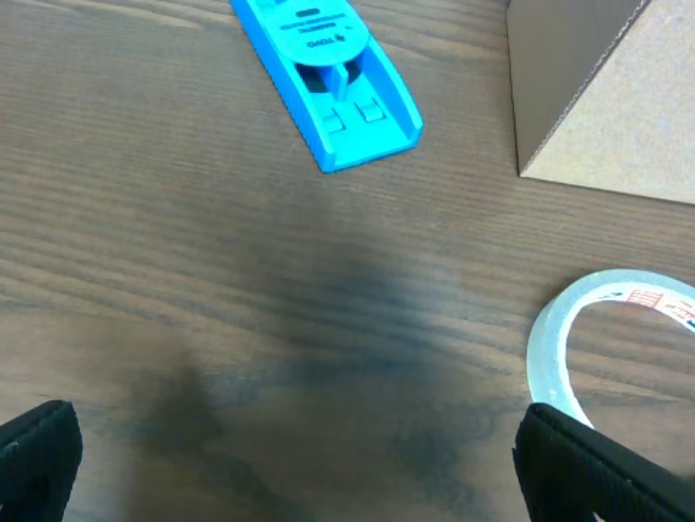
axial distance tip to the blue whiteboard duster (centimeters) = 17.8
left-right and up-down from the gripper's centerline to the blue whiteboard duster (centimeters) = right: 2.5, up: 4.4
